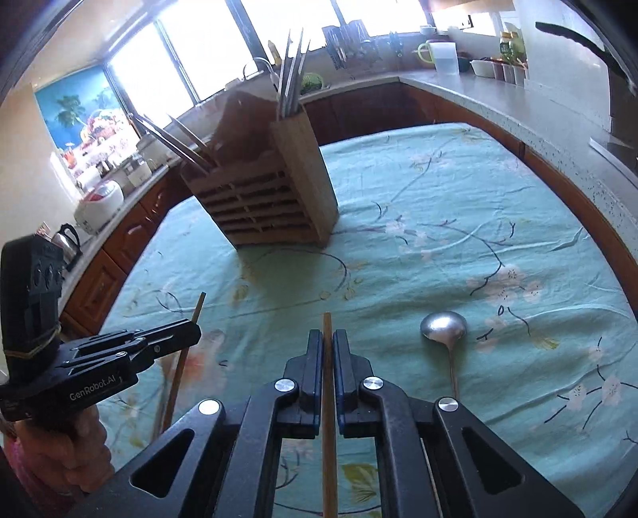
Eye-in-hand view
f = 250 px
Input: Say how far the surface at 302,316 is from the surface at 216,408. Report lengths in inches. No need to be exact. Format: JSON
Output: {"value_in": 6}
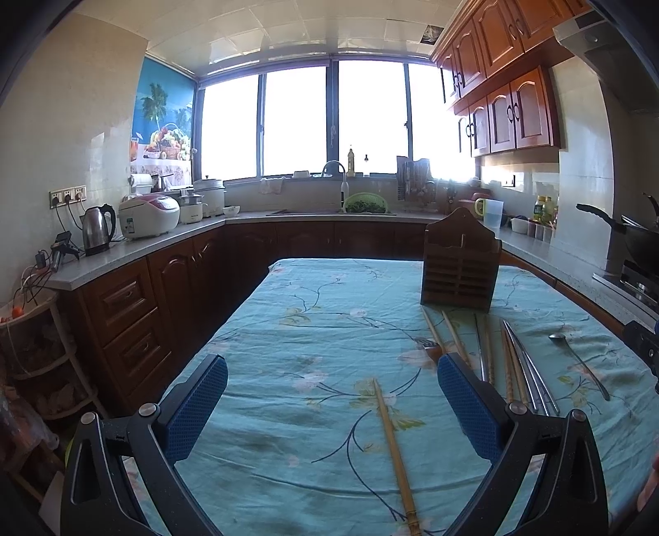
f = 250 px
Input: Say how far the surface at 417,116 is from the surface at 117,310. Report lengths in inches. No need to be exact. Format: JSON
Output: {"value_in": 100}
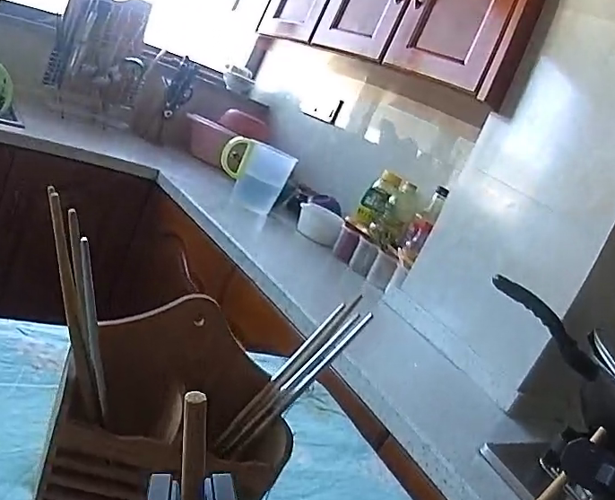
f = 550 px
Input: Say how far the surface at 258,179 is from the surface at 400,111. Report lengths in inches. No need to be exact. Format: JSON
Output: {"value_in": 19}
